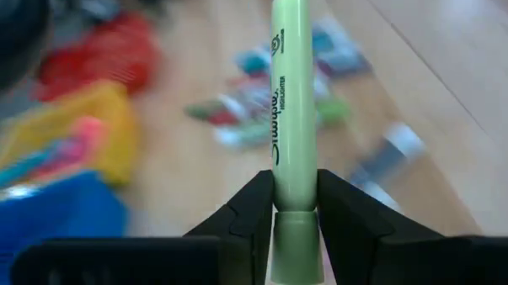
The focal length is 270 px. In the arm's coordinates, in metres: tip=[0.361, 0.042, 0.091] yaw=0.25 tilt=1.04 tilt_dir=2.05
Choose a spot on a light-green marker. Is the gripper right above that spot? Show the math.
Light-green marker: at (294, 108)
Where the gripper would land: (296, 183)
Gap right in the image ≈ 0.006 m
Gap up in the image ≈ 0.021 m
Image right, in the arm's axes = (cos(yaw), sin(yaw)) = (cos(0.25), sin(0.25)) = (0.969, 0.247)
Image up, in the arm's axes = (-sin(yaw), cos(yaw)) = (-0.247, 0.969)
Move = gap right × image right + gap up × image up = 0.006 × (0.969, 0.247) + 0.021 × (-0.247, 0.969) = (0.001, 0.022) m
Goal = tip + move = (0.361, 0.042) + (0.001, 0.022) = (0.362, 0.064) m
Length of the move = √(0.001² + 0.022²) = 0.022 m
Lined up (within 0.02 m)? 0.022 ≥ 0.02, so no
